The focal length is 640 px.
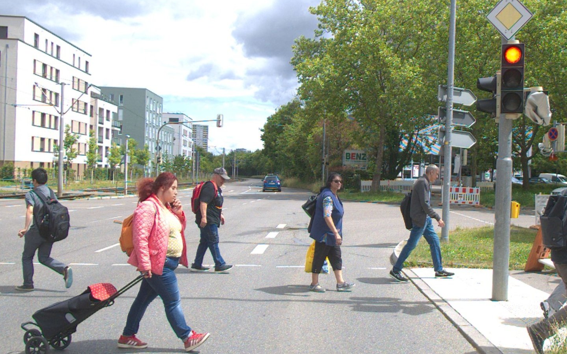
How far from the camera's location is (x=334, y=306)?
768 centimetres

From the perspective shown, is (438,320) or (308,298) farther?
(308,298)

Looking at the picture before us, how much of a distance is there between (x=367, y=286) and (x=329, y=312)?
1941 millimetres

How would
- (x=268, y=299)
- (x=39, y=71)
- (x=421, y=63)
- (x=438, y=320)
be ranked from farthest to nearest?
(x=39, y=71), (x=421, y=63), (x=268, y=299), (x=438, y=320)

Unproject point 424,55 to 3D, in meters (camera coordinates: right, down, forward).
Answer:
(9.54, -7.88, 42.67)

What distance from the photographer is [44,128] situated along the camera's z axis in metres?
80.6

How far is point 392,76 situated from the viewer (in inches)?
1680

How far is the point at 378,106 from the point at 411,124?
479cm

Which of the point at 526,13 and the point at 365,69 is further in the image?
the point at 365,69

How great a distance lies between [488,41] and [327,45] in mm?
11631

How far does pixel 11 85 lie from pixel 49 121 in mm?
9738

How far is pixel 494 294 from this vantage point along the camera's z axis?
8.13m

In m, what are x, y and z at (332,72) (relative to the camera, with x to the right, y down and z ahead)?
(3.18, -6.55, 41.64)

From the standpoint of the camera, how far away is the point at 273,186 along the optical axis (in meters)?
58.8

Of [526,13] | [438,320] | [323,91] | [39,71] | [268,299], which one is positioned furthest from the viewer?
[39,71]

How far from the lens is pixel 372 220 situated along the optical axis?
22.3m

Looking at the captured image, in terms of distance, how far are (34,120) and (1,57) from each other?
817 cm

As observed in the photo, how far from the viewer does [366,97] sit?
45.7 meters

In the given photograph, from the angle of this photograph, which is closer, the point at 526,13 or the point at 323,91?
the point at 526,13

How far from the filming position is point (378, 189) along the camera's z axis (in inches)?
1815

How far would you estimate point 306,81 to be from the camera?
151ft

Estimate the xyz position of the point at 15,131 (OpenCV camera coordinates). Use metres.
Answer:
(-29.34, -4.72, 72.34)

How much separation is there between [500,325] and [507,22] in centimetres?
353
